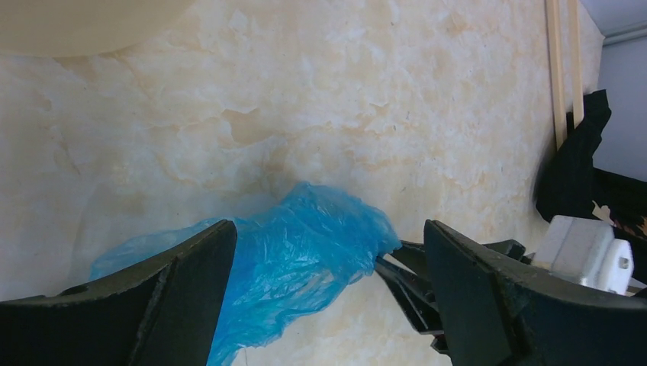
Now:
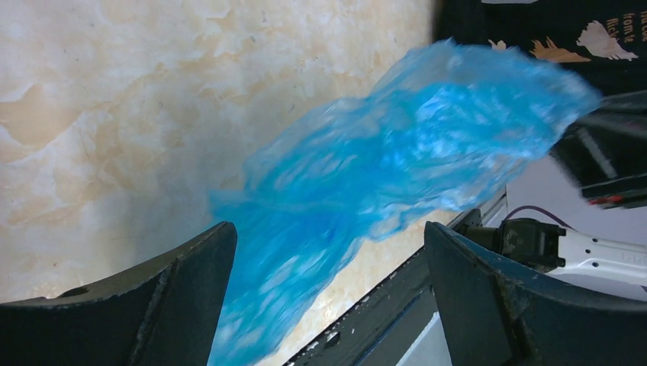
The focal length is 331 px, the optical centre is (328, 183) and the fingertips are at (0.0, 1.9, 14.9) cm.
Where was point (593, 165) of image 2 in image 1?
out of view
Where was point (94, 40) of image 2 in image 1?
[300, 93]
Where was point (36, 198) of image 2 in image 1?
[222, 177]
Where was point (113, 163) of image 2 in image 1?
[273, 175]
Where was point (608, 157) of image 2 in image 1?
out of view
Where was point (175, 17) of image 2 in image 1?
[351, 95]
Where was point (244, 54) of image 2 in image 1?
[384, 136]
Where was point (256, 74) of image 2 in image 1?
[387, 153]
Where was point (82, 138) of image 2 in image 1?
[264, 150]
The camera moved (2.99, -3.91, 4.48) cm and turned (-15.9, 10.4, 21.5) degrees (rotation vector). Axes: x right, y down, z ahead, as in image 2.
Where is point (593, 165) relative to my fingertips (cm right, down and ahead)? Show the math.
Match in image 1: out of view, so can't triangulate
Estimated depth ≈ 23.6 cm
Right of the camera ≈ 19.2 cm
Down from the camera ≈ -1.3 cm
From the fingertips = (right, down, depth) - fingertips = (19.2, -1.3, 23.6) - (0.0, 1.9, 14.9) = (19.2, -3.2, 8.7) cm
Between the fingers? no
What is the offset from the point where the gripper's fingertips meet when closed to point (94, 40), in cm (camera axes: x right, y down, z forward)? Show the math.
Match in image 1: (300, 93)
Lens distortion: small
With the camera's turn undone = (300, 93) rotated by (15.9, -10.4, -21.5) degrees = (176, 11)
Disparity in x = 176 - 94 = 82 px
Pixels from centre = 176 - 328 = -152 px
Depth = (focal length · move right - pixels from centre · move ahead) / disparity = (331 · 2.99 - (-152) · 4.48) / 82 = (989.69 - (-680.96)) / 82 = 1670.65 / 82 = 20.4 cm
Right of the camera ≈ -14.7 cm
Down from the camera ≈ -8.9 cm
From the fingertips = (right, down, depth) - fingertips = (-14.7, -8.9, 20.4) - (0.0, 1.9, 14.9) = (-14.7, -10.8, 5.5) cm
Between the fingers? no
